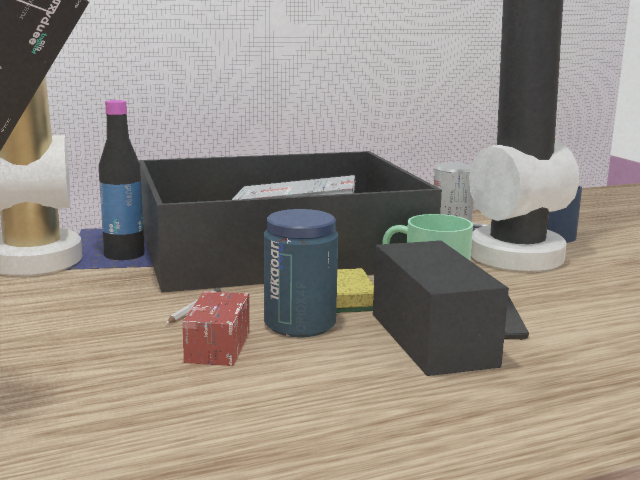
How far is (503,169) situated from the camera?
1145 millimetres

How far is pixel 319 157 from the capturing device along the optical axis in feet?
4.530

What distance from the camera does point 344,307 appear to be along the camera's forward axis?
1.007 m

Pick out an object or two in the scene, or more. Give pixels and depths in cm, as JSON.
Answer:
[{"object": "box", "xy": [216, 328], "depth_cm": 84.6}, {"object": "jar", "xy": [300, 272], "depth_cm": 90.4}]

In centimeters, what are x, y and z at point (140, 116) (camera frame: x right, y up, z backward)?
(-37.0, 25.4, -164.3)

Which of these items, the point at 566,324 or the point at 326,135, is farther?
the point at 326,135

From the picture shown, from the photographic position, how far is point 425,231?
1.052 m

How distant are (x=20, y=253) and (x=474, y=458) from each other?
0.703 m

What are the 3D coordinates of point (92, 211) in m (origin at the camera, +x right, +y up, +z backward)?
(-0.473, 0.059, -1.659)

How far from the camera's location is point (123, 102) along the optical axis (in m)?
1.139

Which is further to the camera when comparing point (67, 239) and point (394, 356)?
point (67, 239)

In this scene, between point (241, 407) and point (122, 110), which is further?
point (122, 110)

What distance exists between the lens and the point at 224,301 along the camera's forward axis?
90.5cm

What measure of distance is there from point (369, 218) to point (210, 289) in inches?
9.51

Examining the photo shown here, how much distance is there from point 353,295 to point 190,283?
8.89 inches

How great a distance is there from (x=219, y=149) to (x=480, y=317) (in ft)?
3.305

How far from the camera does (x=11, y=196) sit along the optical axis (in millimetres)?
1092

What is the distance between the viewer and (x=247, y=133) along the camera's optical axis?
1.742 meters
